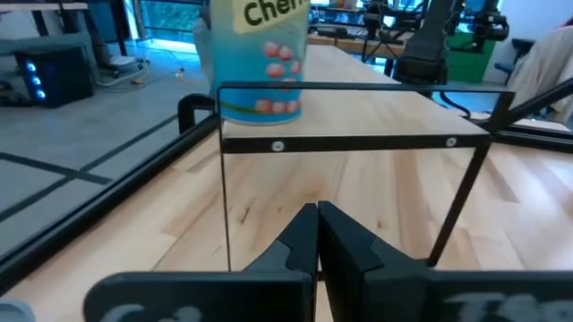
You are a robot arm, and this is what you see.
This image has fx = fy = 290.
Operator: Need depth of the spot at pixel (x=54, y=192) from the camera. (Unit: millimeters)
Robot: 1626 millimeters, roughly.
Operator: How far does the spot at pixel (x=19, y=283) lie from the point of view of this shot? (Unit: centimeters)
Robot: About 24.5 centimeters.
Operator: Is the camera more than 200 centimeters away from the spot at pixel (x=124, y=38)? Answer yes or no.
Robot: Yes.
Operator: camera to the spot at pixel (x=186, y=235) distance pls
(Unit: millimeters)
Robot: Somewhere near 306 millimeters.
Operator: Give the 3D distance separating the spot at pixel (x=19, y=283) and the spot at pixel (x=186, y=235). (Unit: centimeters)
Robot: approx 13.9 centimeters
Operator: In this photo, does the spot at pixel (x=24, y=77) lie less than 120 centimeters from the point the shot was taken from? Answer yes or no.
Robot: No.
